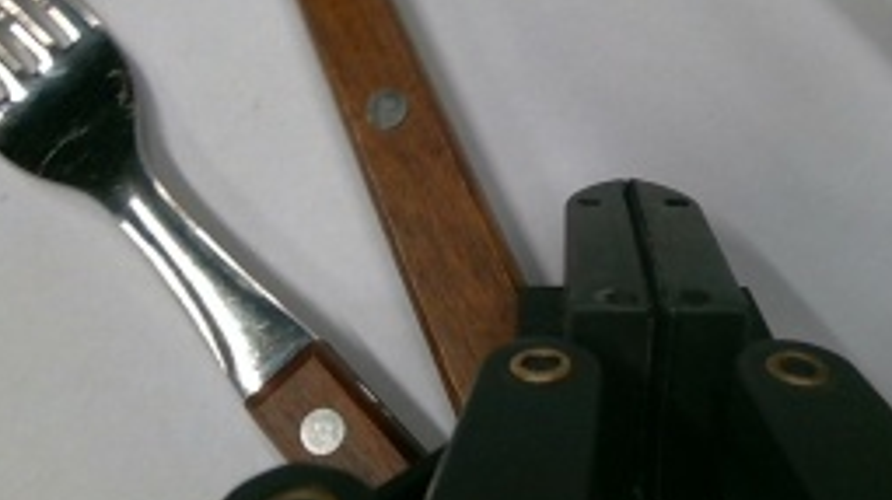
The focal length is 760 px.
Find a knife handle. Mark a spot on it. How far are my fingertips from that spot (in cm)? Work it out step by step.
Where the fingertips would meet: pixel (608, 229), depth: about 11.2 cm
Knife handle: pixel (452, 256), depth: about 10.8 cm
Forward = object depth - fingertip depth = 10.8 - 11.2 = -0.4 cm
Right of the fingertips: about -2.2 cm
Down from the fingertips: about 0.4 cm
Total distance = sqrt(forward^2 + right^2 + down^2) = sqrt((-0.4)^2 + (-2.2)^2 + 0.4^2) = 2.3 cm
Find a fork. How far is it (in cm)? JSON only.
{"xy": [12, 43], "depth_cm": 12.2}
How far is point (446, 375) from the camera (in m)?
0.090
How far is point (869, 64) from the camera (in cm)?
12.0
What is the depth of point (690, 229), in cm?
8.6
